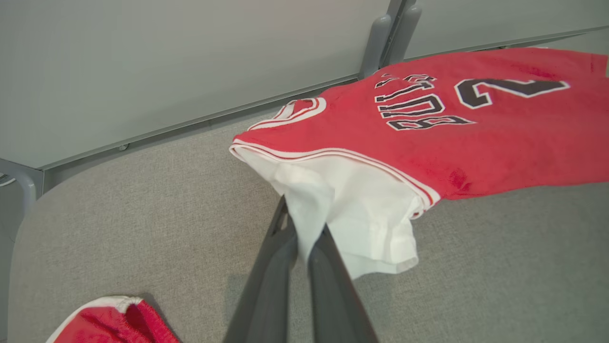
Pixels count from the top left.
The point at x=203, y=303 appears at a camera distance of 201 millimeters.
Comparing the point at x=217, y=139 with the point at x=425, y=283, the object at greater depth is the point at x=217, y=139.
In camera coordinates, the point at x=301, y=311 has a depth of 198 millimeters.
